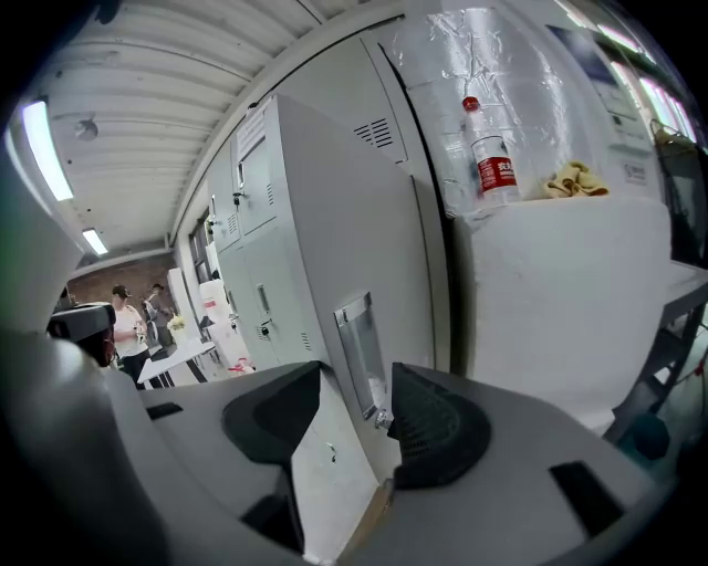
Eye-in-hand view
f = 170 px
Depth estimate for the point at <292, 344>, please. Roughly is fine. Tell me briefly. Answer: That's 0.53 metres.
Which is at a greater distance from the camera, the point at <247, 167> or the point at <284, 416>? Tell me briefly. Answer: The point at <247, 167> is the more distant one.
Of the point at <232, 353> and the point at <456, 150>, which one is farther from the camera? Tell me briefly. Answer: The point at <232, 353> is farther.
Which is the more faraway one, the point at <277, 259> or the point at <294, 371>? Tell me briefly. Answer: That's the point at <277, 259>.
How much is the distance from the point at <456, 150> to the point at <284, 416>? Roughly is fine. Tell me briefly. Answer: approx 0.46 metres
